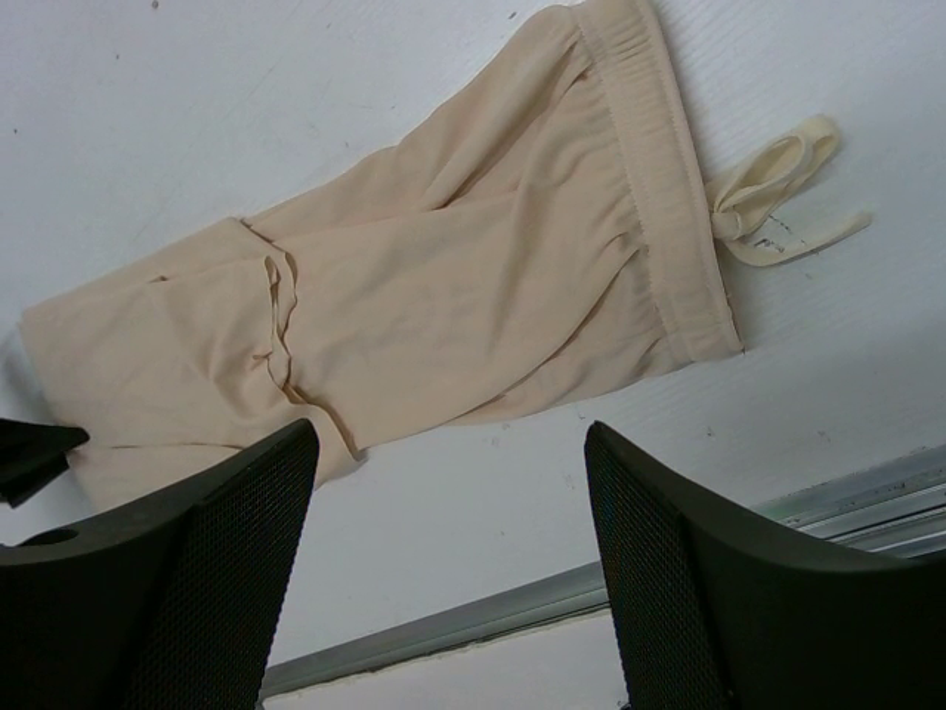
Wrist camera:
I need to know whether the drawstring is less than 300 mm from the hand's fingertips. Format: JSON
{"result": true}

